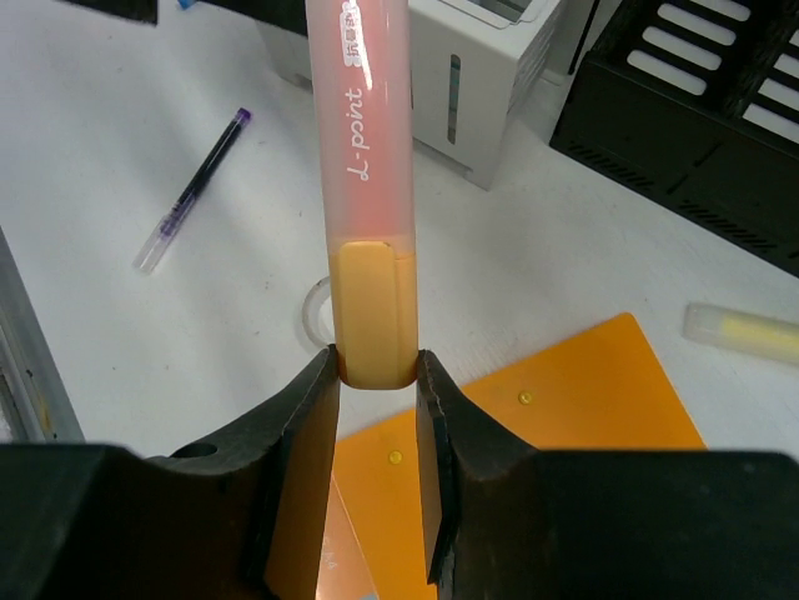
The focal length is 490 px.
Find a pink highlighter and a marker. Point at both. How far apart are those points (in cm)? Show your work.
Pink highlighter: at (358, 38), depth ≈ 11.0 cm
Marker: at (167, 228), depth ≈ 34.9 cm
Gap across the image ≈ 15.7 cm
Depth gap = 34.9 − 11.0 = 23.9 cm
Distance = √(gap across the image² + depth gap²) = √(15.7² + 23.9²) = 28.6 cm
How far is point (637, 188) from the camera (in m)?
0.328
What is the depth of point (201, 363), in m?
0.330
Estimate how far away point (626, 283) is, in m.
0.320
